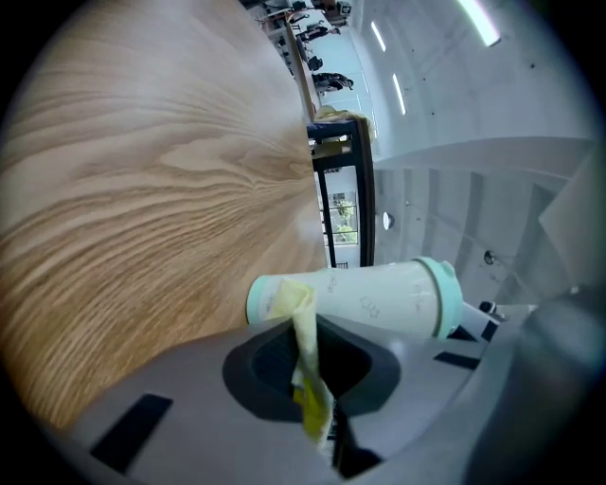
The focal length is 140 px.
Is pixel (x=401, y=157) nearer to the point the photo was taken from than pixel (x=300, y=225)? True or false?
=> false
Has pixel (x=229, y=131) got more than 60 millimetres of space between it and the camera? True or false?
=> true
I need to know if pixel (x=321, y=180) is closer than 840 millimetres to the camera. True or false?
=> true
